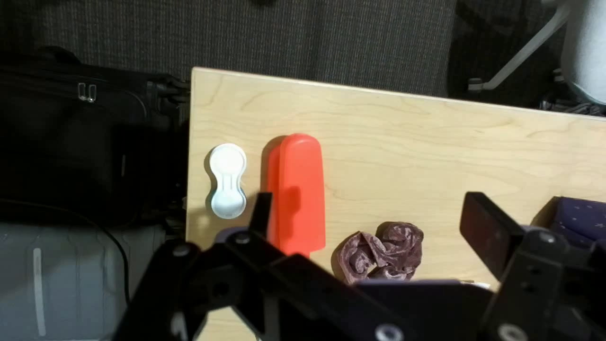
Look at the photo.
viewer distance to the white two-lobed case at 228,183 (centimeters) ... 29.9
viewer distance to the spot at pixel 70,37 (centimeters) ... 92.5
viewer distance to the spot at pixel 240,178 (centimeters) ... 31.2
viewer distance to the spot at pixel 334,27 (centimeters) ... 106.8
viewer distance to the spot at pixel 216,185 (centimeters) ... 30.8
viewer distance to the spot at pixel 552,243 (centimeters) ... 11.3
